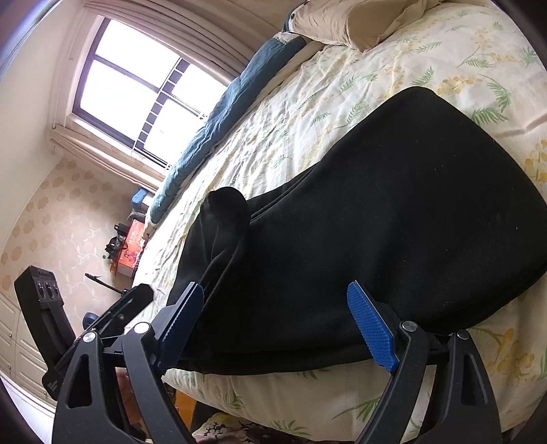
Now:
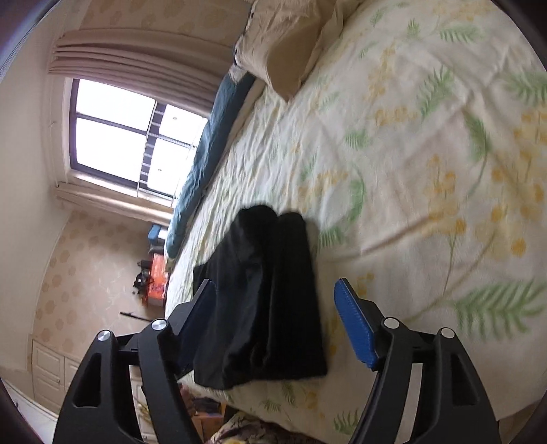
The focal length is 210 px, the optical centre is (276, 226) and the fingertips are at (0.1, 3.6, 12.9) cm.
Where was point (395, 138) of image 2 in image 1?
[513, 68]
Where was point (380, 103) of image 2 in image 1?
[490, 51]
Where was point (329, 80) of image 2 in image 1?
[420, 38]
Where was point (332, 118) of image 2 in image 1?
[440, 53]
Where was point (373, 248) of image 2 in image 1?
[534, 124]
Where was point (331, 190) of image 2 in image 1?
[469, 86]
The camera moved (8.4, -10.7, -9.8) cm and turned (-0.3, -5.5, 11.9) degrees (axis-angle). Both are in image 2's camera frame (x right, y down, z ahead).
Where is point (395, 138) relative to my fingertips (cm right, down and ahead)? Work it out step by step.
In image 1: (513, 68)
Lens distortion: too large to triangulate
Depth by eye: about 11.2 cm
Right of the camera: about 7.7 cm
Down from the camera: about -5.7 cm
Offset = (right, down, depth) - fingertips = (7.7, -5.7, 11.2) - (0.1, 3.6, 12.9) = (7.6, -9.3, -1.7) cm
Would closing now pinch that exact spot? no
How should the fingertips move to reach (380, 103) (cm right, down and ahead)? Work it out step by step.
In image 1: (490, 51)
Lens distortion: too large to triangulate
Depth by eye: about 12.7 cm
Right of the camera: about 8.0 cm
Down from the camera: about -9.5 cm
Offset = (right, down, depth) - fingertips = (8.0, -9.5, 12.7) - (0.1, 3.6, 12.9) = (7.9, -13.1, -0.2) cm
Would closing now pinch that exact spot? no
